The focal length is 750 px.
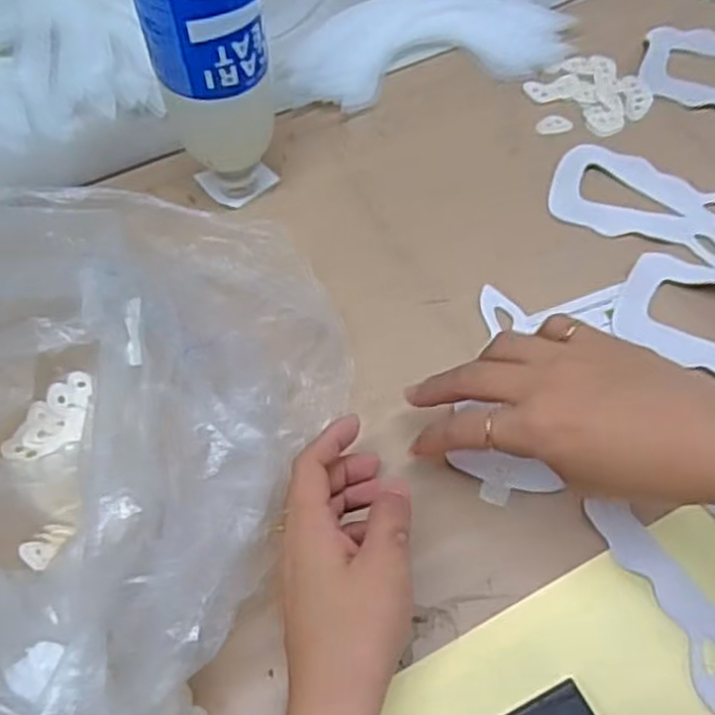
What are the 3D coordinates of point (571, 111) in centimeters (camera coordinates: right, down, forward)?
(15.2, -17.1, 54.7)

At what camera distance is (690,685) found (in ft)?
1.165

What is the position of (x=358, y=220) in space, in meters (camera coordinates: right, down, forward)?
(0.001, -0.087, 0.502)

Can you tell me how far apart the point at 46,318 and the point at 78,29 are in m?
0.255

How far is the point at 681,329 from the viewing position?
455 mm

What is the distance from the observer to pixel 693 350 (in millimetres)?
445

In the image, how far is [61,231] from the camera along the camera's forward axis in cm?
41.5

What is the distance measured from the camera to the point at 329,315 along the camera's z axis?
1.418ft

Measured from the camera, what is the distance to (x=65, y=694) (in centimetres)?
26.3

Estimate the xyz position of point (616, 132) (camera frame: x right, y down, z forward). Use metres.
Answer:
(0.181, -0.154, 0.539)

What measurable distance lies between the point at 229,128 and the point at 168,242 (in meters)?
0.086

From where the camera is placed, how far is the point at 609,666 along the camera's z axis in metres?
0.357

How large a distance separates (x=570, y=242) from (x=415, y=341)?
124 mm

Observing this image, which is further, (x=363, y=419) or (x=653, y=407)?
(x=363, y=419)

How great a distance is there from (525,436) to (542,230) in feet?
0.684

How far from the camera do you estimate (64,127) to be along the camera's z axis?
1.775 ft

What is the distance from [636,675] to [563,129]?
366 mm

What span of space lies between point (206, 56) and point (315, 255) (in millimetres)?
132

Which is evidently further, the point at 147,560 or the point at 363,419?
the point at 363,419

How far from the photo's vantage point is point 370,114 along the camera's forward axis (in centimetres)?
54.6
